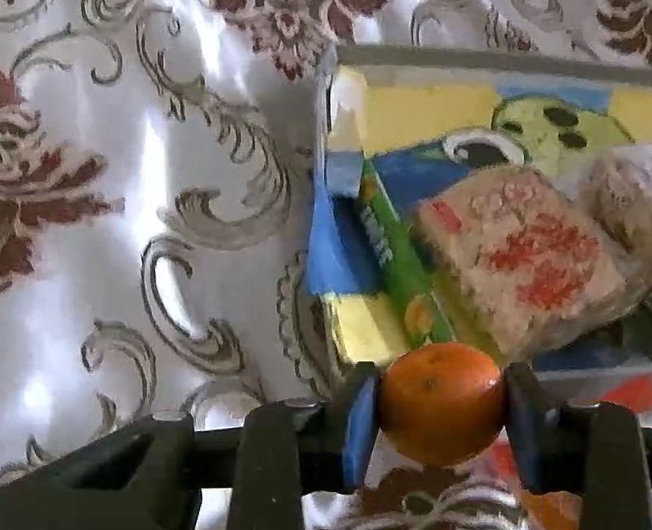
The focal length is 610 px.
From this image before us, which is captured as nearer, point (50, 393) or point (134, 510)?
point (134, 510)

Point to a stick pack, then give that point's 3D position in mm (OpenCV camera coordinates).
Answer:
(392,254), at (29, -4, 267)

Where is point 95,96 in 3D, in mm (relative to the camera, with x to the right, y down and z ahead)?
(-136, -93, 323)

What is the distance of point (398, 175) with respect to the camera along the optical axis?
32.8cm

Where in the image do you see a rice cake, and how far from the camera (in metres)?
(530,262), 0.248 metres

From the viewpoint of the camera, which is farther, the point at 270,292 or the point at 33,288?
the point at 270,292

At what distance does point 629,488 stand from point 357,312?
17.6 centimetres

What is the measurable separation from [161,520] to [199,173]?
0.253 metres

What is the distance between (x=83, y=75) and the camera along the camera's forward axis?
12.91 inches

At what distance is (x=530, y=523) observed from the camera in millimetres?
179

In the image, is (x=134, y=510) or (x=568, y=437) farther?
(x=568, y=437)

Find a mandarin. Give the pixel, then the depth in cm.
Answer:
(442, 404), 13.1 cm

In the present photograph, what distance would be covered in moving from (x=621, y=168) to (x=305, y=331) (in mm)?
180

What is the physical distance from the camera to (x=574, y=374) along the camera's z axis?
205mm

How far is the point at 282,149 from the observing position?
0.327 meters

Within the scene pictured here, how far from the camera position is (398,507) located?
182mm

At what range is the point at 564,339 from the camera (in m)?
0.235

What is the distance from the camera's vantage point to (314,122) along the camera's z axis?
0.349 m

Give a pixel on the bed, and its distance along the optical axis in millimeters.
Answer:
(31,129), 297 millimeters

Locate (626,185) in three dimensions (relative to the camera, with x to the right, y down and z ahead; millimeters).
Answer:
(148, -39, 273)

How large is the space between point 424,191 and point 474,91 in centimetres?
11.1
